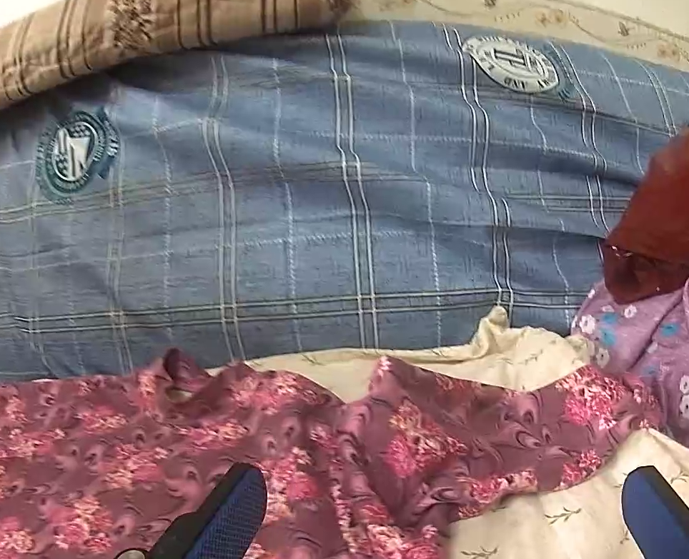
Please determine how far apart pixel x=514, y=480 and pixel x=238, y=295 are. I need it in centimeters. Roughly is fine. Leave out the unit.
37
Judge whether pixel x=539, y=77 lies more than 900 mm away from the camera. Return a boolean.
false
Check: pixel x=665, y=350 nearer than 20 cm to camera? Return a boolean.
false
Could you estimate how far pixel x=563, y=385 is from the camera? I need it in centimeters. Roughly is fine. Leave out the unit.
32
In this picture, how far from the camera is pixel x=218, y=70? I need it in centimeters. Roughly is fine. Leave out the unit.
51
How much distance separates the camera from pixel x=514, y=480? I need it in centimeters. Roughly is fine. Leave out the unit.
26
